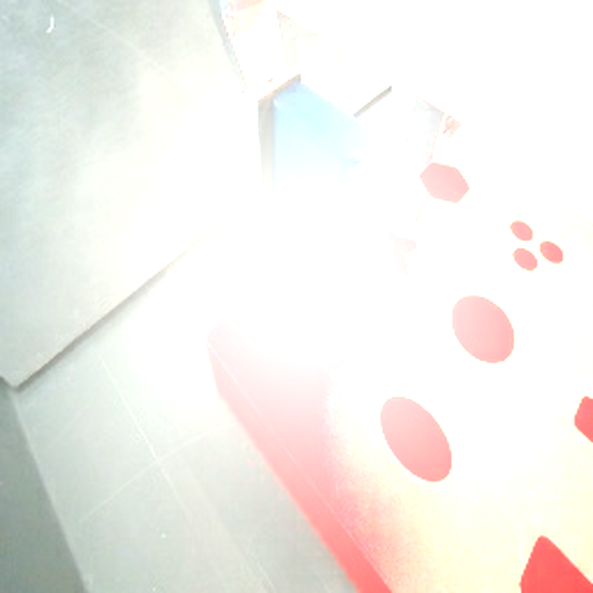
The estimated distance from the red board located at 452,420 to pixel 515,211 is 137 mm.
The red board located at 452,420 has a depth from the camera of 180 mm.
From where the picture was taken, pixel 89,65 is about 248 mm away.
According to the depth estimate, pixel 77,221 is 248 mm from the camera.
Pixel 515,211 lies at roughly 249 mm from the camera.
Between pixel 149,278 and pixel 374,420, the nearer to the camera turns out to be pixel 374,420.
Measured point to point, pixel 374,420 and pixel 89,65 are 254 mm apart.
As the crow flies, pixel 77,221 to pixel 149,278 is 58 mm.
